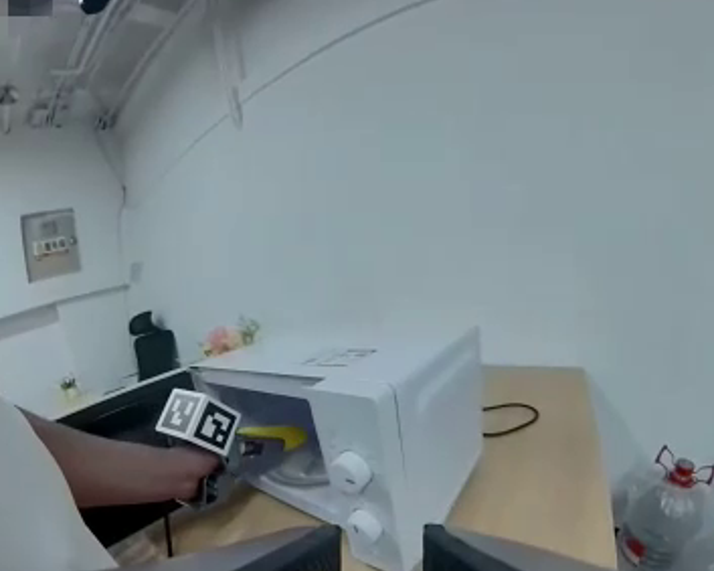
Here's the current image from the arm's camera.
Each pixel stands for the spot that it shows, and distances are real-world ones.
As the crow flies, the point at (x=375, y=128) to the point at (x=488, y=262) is 65.2 cm.
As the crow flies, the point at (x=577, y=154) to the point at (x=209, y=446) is 113.1 cm.
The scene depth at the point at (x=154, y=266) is 226.4 cm.
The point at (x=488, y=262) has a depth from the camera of 95.8 cm.
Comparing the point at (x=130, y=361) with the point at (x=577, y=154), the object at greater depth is the point at (x=130, y=361).
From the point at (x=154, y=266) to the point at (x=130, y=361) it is 92.0 cm.
